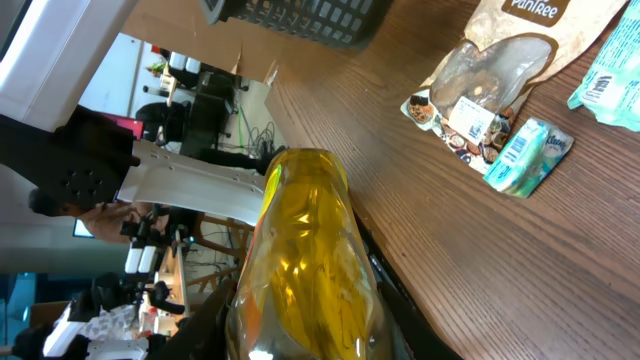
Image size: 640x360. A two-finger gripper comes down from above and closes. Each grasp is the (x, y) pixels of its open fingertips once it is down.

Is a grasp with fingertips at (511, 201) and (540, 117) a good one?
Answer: Yes

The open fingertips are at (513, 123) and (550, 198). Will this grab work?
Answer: Yes

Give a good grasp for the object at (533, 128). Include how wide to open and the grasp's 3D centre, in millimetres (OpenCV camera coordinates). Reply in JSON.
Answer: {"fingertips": [[500, 194], [560, 121]], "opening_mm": 89, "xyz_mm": [213, -19, 323]}

